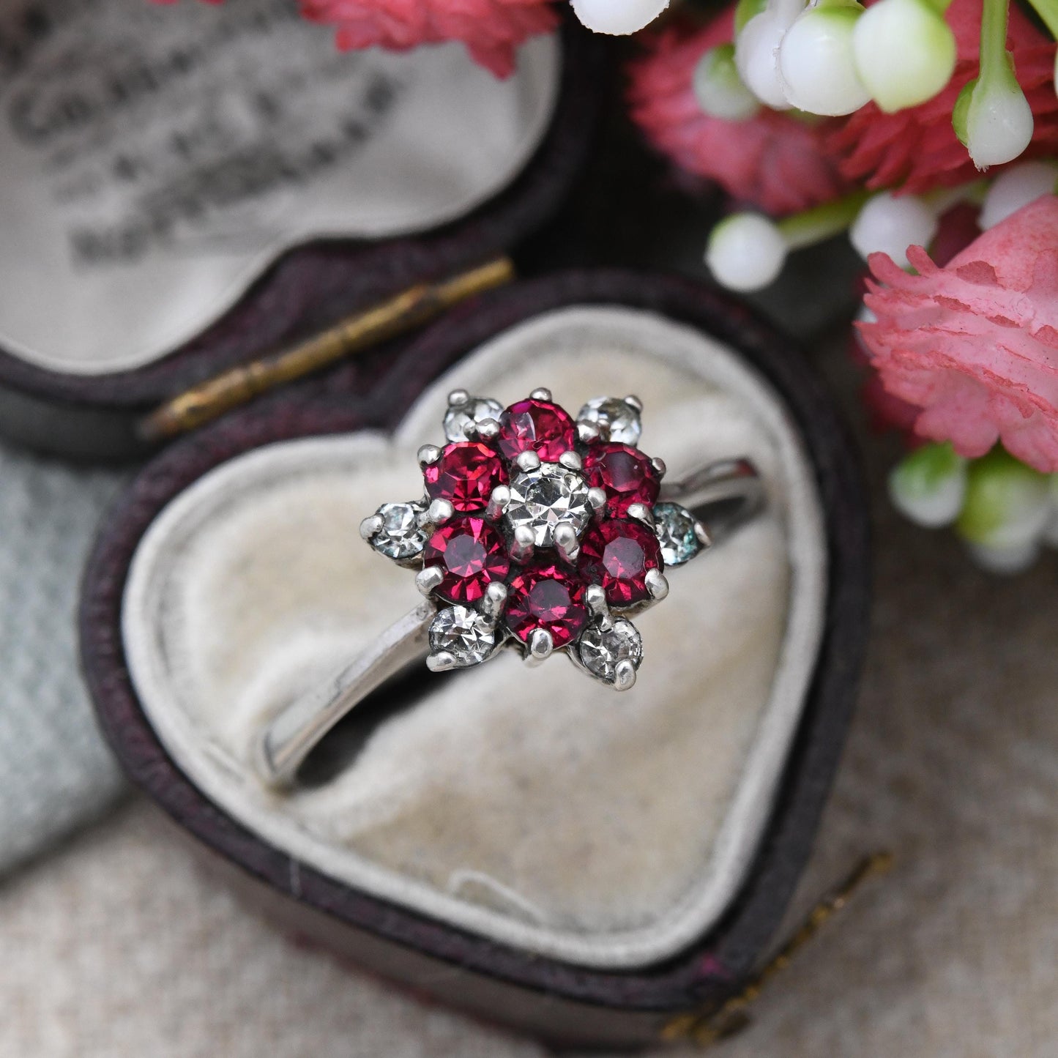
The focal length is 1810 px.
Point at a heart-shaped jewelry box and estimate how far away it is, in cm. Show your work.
Position in the image: (499, 753)
Edge pixels: (87, 646), (854, 694)
Size in pixels = √((854 − 87)² + (694 − 646)²) = 769 px
Actual size ≈ 3.7 cm
Depth = focal length × actual size / size in pixels = 1810 × 3.7 / 769 = 8.7 cm
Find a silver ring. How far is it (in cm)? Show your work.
Position in the image: (527, 550)
Edge pixels: (261, 736), (747, 461)
Size in pixels = √((747 − 261)² + (736 − 461)²) = 558 px
Actual size ≈ 2.2 cm
Depth = focal length × actual size / size in pixels = 1810 × 2.2 / 558 = 7.1 cm
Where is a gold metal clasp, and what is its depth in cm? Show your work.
Position in the image: (322, 349)
Edge pixels: (140, 432), (512, 263)
Size in pixels = √((512 − 140)² + (432 − 263)²) = 409 px
Actual size ≈ 2.1 cm
Depth = focal length × actual size / size in pixels = 1810 × 2.1 / 409 = 9.3 cm
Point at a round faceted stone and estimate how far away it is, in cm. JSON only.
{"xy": [548, 501], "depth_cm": 7.1}
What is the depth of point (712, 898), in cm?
8.4
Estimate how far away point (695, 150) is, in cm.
8.6
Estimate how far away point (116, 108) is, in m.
0.10
